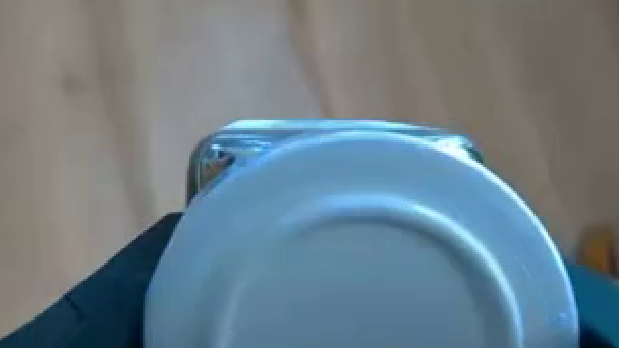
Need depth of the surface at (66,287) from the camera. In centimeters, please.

28.5

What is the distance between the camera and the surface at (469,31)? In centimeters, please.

32.7

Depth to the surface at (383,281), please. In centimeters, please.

6.7

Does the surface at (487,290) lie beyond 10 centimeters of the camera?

no

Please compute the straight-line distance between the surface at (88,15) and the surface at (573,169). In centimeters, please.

24.3

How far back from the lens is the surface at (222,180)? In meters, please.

0.068

